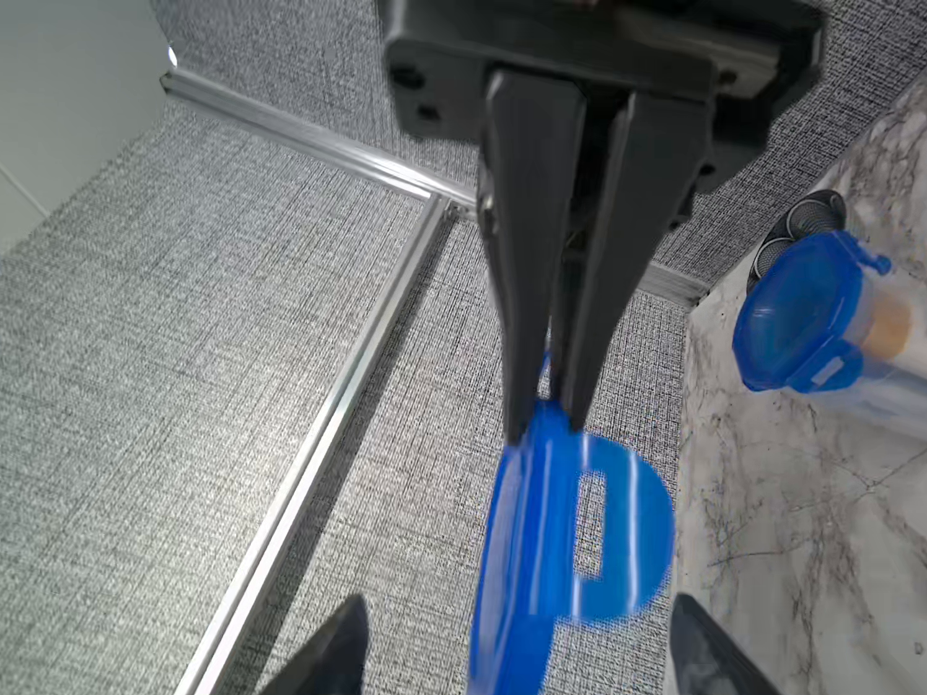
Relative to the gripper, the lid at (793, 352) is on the right.
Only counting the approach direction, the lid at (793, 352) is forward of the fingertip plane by 14.1 centimetres.
